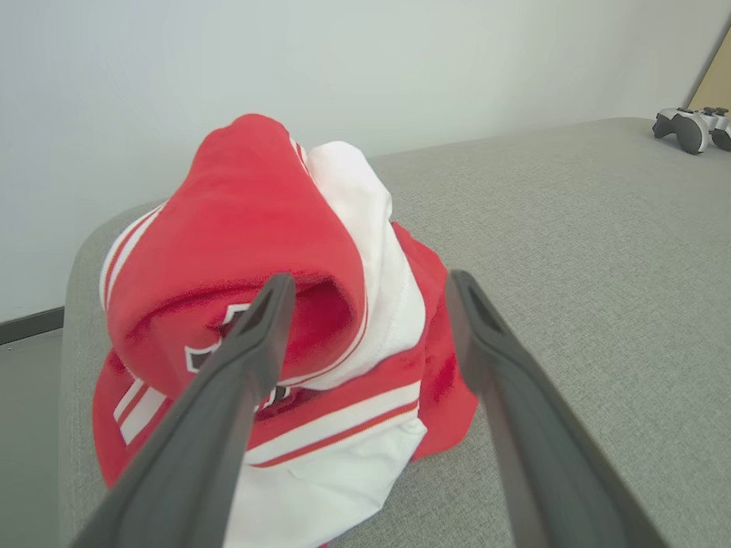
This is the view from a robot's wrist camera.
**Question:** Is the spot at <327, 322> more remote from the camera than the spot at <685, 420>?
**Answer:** No

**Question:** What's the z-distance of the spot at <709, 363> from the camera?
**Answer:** 29.2cm from the camera.

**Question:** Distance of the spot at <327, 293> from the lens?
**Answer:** Looks like 14.7cm.

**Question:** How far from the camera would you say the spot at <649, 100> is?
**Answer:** That's 131.1cm.

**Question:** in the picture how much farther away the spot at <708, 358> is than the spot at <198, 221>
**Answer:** 15.4cm behind.

